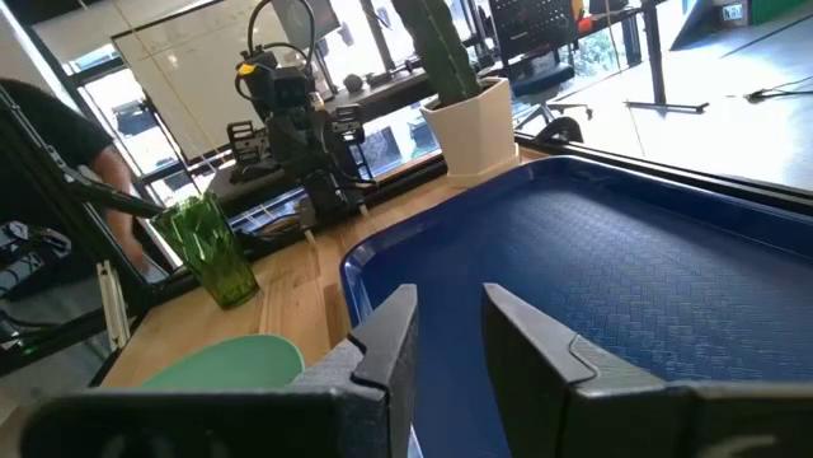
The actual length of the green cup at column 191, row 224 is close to 17cm.
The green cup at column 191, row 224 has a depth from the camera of 56cm.
